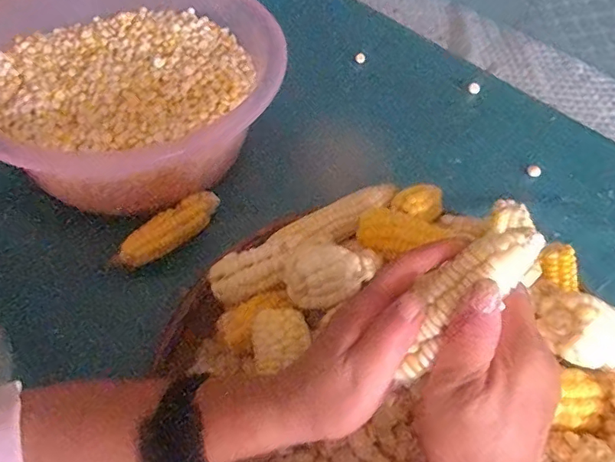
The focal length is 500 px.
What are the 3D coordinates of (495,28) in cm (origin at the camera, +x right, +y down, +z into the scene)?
(50.3, -54.7, 130.9)

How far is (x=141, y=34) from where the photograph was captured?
22.97 inches

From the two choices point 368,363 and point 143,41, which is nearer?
point 368,363

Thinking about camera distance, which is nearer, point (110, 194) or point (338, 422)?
point (338, 422)

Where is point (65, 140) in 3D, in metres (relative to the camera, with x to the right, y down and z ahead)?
(-0.239, -0.090, 0.471)

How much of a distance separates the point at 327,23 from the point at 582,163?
1.316 feet

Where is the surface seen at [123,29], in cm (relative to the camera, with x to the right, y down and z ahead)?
(-23.0, -25.1, 58.3)

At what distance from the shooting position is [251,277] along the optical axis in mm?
407

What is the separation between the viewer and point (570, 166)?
63.4cm

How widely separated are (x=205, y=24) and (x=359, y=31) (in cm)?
25.8

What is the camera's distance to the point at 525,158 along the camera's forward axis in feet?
2.10

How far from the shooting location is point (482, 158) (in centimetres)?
64.8

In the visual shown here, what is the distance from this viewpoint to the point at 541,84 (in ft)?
3.84

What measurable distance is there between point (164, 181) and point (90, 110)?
0.11 metres

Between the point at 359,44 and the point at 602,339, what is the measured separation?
53.6 cm

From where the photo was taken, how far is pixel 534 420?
264 mm

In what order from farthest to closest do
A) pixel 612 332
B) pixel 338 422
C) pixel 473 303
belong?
pixel 612 332 → pixel 338 422 → pixel 473 303

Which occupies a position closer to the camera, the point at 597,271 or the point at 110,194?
the point at 110,194

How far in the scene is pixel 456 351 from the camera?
0.26m

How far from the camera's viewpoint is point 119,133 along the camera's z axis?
0.48m

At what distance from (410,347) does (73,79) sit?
452mm

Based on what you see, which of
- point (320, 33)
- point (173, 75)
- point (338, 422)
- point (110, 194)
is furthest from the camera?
point (320, 33)

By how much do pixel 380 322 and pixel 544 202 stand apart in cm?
41.6
